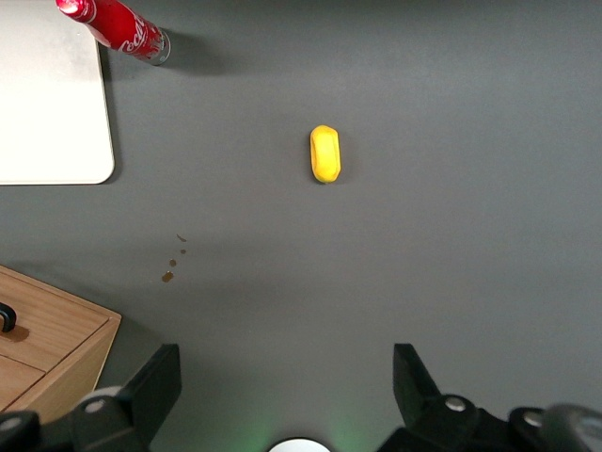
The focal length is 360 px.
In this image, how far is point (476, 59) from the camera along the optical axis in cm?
52.6

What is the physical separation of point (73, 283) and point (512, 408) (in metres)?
0.820

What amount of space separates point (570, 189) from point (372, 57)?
379 mm

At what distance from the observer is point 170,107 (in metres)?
0.540

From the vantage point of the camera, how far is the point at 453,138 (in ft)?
1.815

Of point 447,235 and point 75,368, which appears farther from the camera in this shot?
point 447,235

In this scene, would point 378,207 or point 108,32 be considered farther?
point 378,207

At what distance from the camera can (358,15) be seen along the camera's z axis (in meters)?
0.511

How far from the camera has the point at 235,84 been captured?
0.533 metres

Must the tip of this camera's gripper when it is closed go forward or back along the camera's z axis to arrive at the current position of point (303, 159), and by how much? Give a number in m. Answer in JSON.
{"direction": "forward", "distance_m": 0.405}

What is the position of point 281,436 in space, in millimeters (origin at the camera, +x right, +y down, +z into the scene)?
(-45, 400, 685)

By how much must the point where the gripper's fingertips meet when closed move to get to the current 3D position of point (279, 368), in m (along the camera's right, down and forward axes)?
(-0.036, 0.202, 0.494)

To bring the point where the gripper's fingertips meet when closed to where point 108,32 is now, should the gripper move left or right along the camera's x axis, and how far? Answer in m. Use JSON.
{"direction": "left", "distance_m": 0.201}

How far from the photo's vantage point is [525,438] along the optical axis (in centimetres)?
8.6

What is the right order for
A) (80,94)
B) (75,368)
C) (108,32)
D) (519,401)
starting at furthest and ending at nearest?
(519,401), (80,94), (75,368), (108,32)

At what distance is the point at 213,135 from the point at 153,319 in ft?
1.091

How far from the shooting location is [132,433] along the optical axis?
10.4 centimetres

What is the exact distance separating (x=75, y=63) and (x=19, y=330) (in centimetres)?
38.8

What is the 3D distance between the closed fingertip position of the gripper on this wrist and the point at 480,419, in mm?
83

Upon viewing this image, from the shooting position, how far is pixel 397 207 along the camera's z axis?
0.579m

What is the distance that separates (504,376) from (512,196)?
0.333 m

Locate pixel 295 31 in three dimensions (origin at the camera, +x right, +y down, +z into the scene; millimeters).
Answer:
(-14, -279, 515)

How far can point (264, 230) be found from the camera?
0.587m

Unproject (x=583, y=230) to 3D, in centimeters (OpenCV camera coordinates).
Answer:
(45.8, 0.6, 59.0)

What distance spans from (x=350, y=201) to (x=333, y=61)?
0.208 meters

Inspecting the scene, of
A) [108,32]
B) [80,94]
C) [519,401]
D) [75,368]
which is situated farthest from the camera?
[519,401]
